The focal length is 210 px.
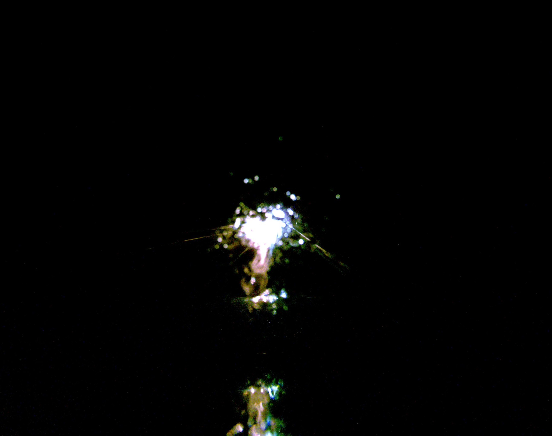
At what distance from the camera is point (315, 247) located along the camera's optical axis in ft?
34.6

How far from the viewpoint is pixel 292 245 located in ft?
189

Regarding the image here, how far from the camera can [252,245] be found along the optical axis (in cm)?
1229

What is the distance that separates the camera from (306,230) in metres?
22.3

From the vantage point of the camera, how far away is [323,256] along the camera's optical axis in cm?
847

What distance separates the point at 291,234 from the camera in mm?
57914

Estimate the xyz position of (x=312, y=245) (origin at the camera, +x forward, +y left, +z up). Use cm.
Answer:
(1161, -181, -160)

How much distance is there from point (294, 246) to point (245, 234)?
24877 millimetres

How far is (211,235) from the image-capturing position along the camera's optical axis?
20801 millimetres

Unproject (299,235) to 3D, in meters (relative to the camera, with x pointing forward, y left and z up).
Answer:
(18.26, -1.74, -1.66)

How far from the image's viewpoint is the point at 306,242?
13.3 m

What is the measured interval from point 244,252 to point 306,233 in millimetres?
10526

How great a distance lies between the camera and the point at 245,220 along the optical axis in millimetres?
41172

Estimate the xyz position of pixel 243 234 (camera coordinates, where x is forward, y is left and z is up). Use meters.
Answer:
(35.27, 6.14, -3.02)
